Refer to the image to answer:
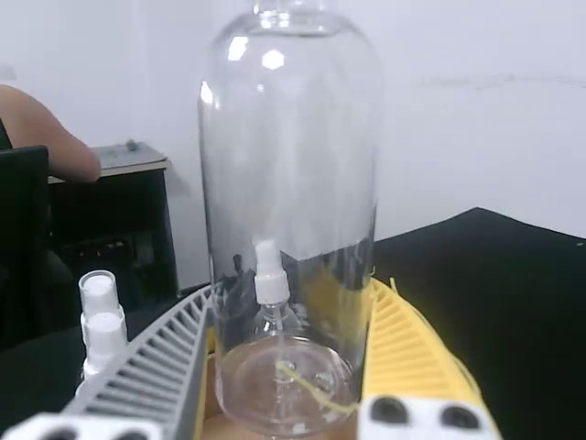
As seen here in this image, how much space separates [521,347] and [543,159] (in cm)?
33.2

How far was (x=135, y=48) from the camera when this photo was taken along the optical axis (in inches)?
58.28

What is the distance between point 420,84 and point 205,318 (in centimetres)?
74.6

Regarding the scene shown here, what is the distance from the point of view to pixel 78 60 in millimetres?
1480

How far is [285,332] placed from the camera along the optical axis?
13.4 cm

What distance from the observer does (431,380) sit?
0.110 m

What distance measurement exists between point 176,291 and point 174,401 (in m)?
1.637

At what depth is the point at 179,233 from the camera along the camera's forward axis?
165.3 cm

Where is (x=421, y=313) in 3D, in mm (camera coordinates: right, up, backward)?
(153, -109, -456)

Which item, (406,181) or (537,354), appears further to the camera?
(406,181)

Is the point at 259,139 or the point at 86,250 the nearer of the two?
the point at 259,139

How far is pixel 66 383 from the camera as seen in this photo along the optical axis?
36.5cm

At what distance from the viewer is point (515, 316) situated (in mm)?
445

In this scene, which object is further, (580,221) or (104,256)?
(104,256)

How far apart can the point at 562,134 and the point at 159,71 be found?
1.306 meters

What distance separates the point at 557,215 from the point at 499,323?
26.6cm

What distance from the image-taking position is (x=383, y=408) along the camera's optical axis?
3.92 inches

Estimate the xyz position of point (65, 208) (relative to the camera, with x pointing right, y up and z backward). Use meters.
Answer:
(-0.761, 0.022, -1.462)

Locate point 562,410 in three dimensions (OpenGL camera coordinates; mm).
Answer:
(222, -155, -327)

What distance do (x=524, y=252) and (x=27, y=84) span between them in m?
1.610

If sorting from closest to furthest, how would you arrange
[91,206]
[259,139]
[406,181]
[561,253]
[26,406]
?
1. [259,139]
2. [26,406]
3. [561,253]
4. [406,181]
5. [91,206]

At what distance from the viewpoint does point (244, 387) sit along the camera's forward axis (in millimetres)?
139

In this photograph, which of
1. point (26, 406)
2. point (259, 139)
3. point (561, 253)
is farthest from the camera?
point (561, 253)
